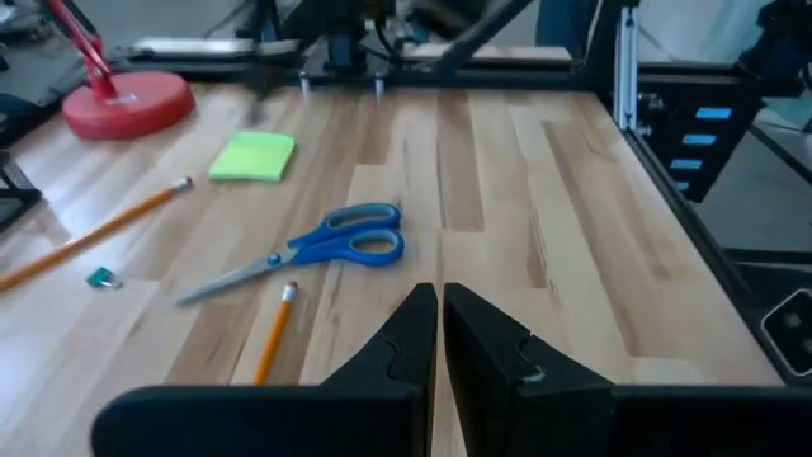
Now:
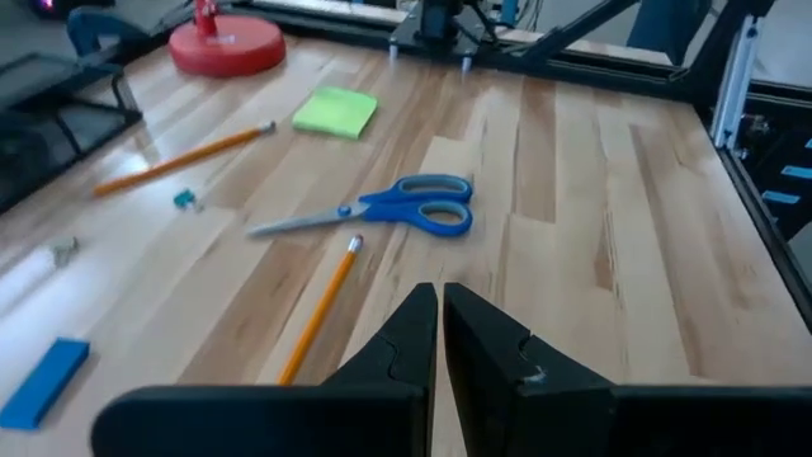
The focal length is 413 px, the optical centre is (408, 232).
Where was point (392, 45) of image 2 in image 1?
[303, 78]
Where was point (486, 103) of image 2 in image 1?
[403, 122]
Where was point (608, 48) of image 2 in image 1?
[512, 51]
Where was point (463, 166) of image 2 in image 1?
[389, 191]
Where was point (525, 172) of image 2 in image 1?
[450, 184]
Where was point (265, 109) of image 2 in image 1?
[179, 165]
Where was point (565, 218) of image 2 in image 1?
[493, 225]
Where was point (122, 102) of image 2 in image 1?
[13, 184]
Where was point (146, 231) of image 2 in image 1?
[59, 322]
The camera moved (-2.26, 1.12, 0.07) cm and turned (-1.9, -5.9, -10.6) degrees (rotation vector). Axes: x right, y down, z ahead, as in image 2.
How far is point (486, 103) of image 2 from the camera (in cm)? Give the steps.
Same point in image 1: (403, 122)
Lens distortion: small
Without the rotation = (403, 122) rotated by (1.9, 5.9, 10.6) degrees = (468, 111)
Shift in x = 468 - 486 = -18 px
Pixels from centre = 468 - 408 = 60 px
Depth = (focal length · move right - pixels from centre · move ahead) / shift = (413 · (-2.26) - 60 · 0.07) / (-18) = (-933.38 - 4.2) / (-18) = -937.58 / (-18) = 52.1 cm
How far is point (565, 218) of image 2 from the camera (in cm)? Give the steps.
Same point in image 1: (493, 225)
Lens distortion: small
Without the rotation = (493, 225) rotated by (1.9, 5.9, 10.6) degrees = (539, 231)
Shift in x = 539 - 565 = -26 px
Pixels from centre = 539 - 408 = 131 px
Depth = (focal length · move right - pixels from centre · move ahead) / shift = (413 · (-2.26) - 131 · 0.07) / (-26) = (-933.38 - 9.17) / (-26) = -942.55 / (-26) = 36.3 cm
